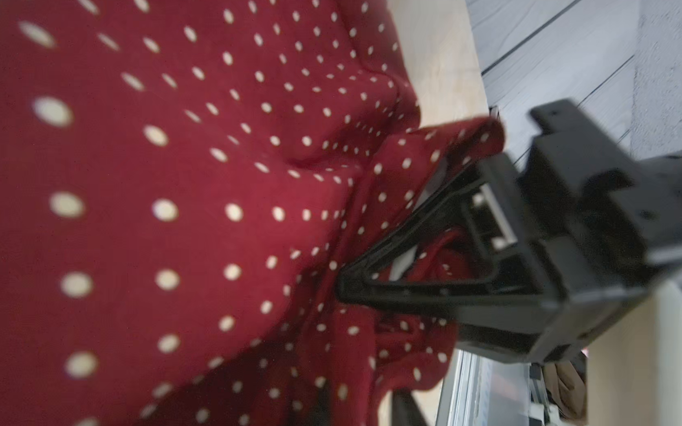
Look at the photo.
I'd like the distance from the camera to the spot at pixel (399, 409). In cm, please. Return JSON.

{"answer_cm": 7.4}

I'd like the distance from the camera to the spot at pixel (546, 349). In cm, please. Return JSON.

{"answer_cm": 9.9}

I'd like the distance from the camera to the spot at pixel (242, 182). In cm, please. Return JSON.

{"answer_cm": 7.2}

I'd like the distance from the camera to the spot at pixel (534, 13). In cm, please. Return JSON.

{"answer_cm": 44.0}

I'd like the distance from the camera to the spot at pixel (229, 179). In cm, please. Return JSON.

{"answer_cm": 6.8}

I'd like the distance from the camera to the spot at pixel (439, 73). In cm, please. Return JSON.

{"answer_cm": 28.2}

